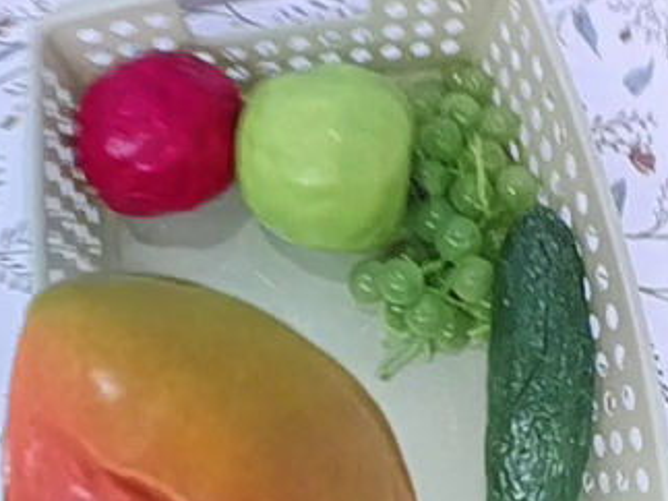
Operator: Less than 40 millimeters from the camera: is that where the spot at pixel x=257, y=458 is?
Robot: no
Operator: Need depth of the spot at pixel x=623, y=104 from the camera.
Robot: roughly 14.0 inches
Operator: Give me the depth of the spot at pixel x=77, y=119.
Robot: roughly 10.7 inches
